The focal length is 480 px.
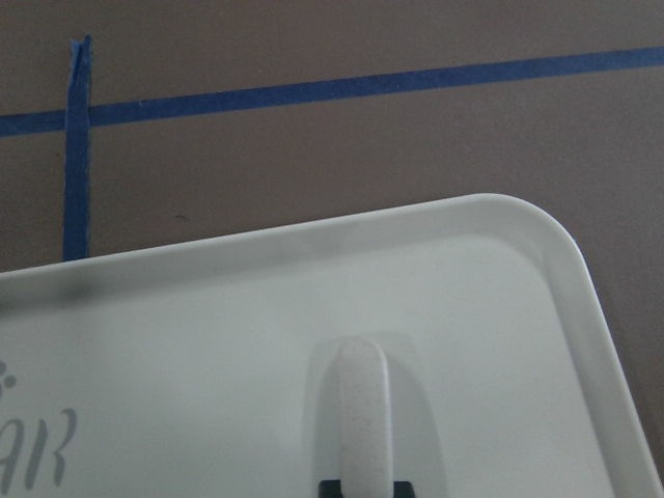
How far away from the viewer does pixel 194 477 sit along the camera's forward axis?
161mm

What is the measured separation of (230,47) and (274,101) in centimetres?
3.4

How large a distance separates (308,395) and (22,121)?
0.538ft

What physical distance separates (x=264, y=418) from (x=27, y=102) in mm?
166

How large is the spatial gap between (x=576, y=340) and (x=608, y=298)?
23 mm

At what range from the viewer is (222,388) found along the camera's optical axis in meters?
0.170

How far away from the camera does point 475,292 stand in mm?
182

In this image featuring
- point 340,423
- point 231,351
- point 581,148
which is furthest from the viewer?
point 581,148

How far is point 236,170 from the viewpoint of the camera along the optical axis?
197mm

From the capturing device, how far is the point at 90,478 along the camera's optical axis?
0.525ft

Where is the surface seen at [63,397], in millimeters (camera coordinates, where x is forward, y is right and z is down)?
(167, -93, 51)

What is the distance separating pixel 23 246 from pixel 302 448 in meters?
0.131

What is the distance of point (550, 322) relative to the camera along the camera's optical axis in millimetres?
179

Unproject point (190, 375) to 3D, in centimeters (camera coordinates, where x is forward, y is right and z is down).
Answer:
(17.1, -5.0, 4.4)

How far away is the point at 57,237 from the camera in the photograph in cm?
18.7

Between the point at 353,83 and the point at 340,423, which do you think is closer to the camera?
the point at 340,423

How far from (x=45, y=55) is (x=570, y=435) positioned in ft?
0.857

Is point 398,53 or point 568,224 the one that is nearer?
point 568,224

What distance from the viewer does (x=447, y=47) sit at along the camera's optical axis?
21.7 cm

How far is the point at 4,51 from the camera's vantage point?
0.696ft

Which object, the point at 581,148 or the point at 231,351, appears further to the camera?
the point at 581,148

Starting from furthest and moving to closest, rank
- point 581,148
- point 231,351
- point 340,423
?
point 581,148
point 231,351
point 340,423

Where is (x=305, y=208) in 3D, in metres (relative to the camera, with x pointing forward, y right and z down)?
(0.192, -0.011, -0.017)
